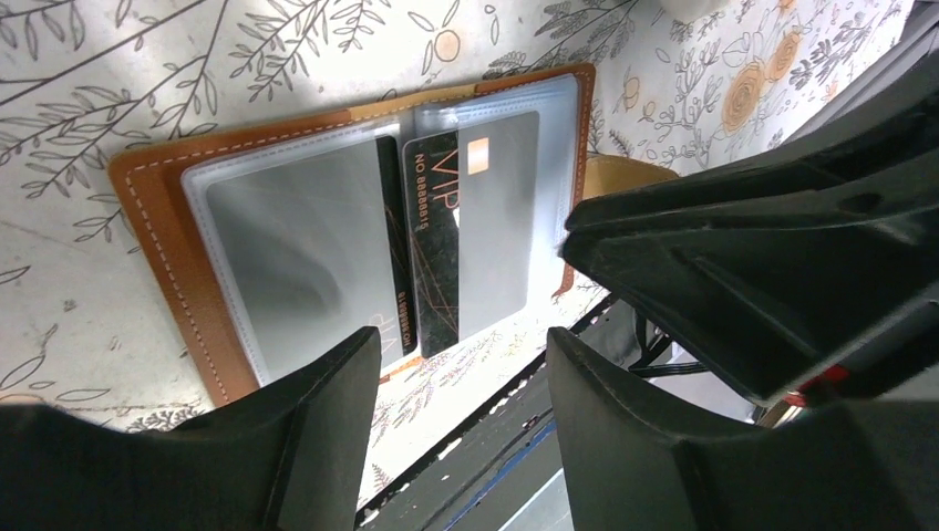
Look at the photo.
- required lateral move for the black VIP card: left
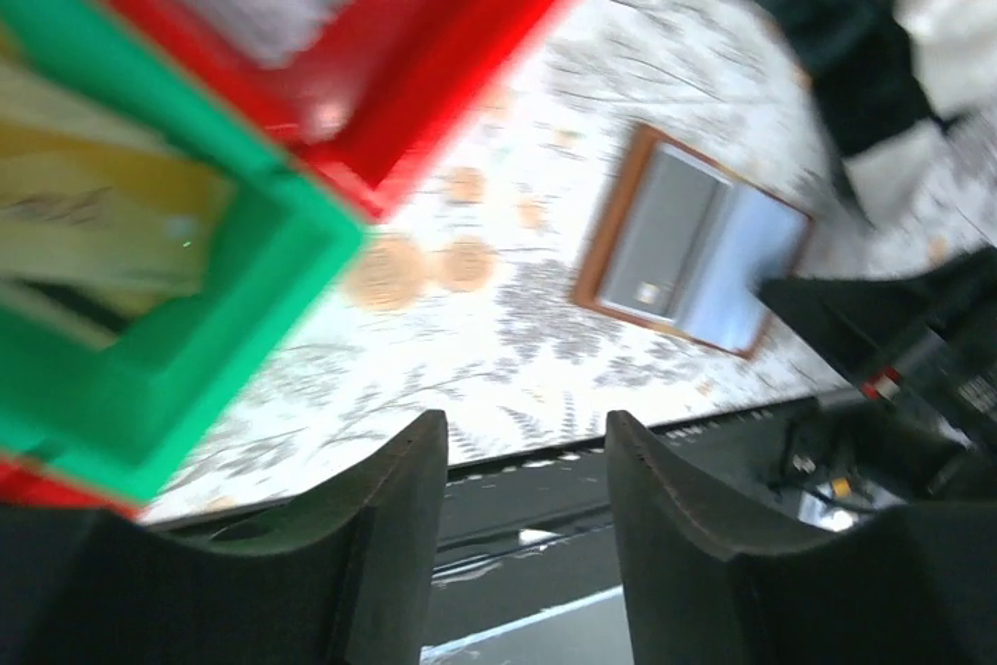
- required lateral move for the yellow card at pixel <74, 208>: left
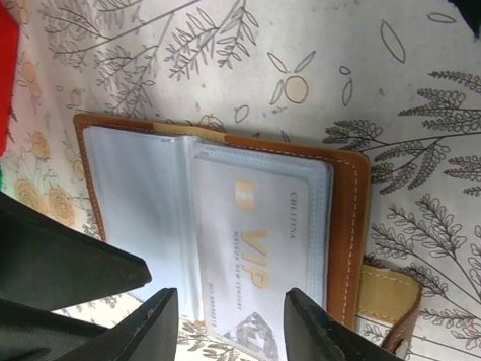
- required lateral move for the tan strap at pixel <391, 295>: right
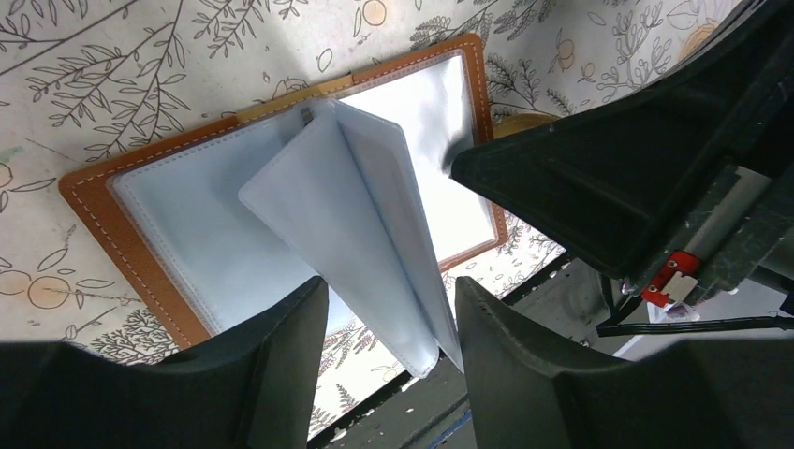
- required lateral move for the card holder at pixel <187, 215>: left
